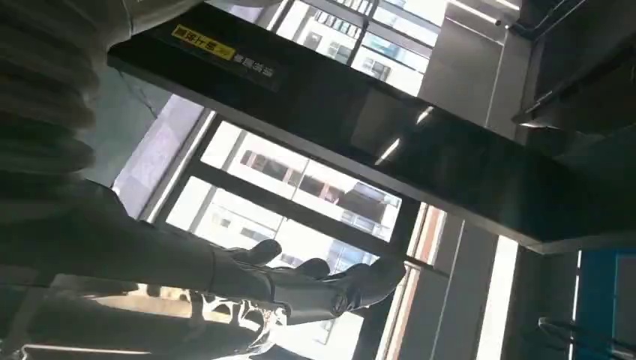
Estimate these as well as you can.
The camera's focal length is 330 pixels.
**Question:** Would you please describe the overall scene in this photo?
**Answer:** The view is tilted and shows an indoor space with bright, dark-framed windows and buildings outside. A long dark panel with a yellow label crosses the view, and a dark robotic hand reaches in from the left. Strong light from the windows leaves much of the foreground in shadow.

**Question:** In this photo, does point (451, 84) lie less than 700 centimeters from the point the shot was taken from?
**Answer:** Yes

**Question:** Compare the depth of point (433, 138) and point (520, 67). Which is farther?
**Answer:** Point (520, 67)

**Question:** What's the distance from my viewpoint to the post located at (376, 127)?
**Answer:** 46.8 centimeters

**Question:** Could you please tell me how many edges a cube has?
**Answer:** A cube has twelve edges.

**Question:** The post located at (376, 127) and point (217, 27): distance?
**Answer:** 27.9 centimeters

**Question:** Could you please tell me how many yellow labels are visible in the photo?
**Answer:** One yellow label

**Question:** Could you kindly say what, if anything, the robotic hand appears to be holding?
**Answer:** Nothing visible

